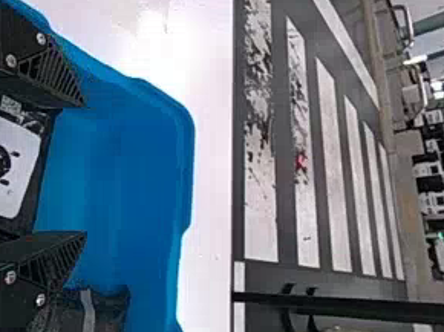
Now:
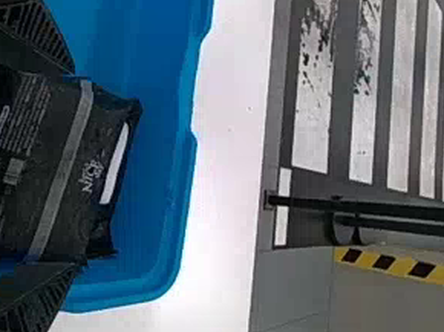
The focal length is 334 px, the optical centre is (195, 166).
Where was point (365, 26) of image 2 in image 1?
[297, 125]
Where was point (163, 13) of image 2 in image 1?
[149, 201]
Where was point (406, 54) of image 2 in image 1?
[333, 146]
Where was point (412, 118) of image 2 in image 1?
[346, 202]
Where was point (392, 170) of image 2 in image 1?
[336, 253]
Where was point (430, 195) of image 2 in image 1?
[372, 272]
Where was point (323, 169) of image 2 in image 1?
[274, 258]
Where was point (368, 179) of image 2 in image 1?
[315, 264]
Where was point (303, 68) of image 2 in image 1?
[249, 164]
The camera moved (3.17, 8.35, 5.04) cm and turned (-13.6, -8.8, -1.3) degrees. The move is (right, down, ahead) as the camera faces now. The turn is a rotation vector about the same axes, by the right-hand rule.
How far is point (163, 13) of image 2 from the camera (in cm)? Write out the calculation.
Same point in image 1: (149, 201)
Lens distortion: small
Corrected for the turn = (149, 201) rotated by (13.6, 8.8, 1.3) degrees = (201, 121)
Shift in y = 121 - 13 = 108 px
Pixels from centre = 121 - 166 = -45 px
Depth = (focal length · move down - pixels from centre · move ahead) / shift = (334 · 8.35 - (-45) · 5.04) / 108 = (2788.9 - (-226.8)) / 108 = 3015.7 / 108 = 27.9 cm
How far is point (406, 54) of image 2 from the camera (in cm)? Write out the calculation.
Same point in image 1: (333, 146)
Lens distortion: small
Corrected for the turn = (333, 146) rotated by (13.6, 8.8, 1.3) degrees = (407, 63)
Shift in y = 63 - 54 = 9 px, too small to triangulate
Depth ≈ 315.8 cm
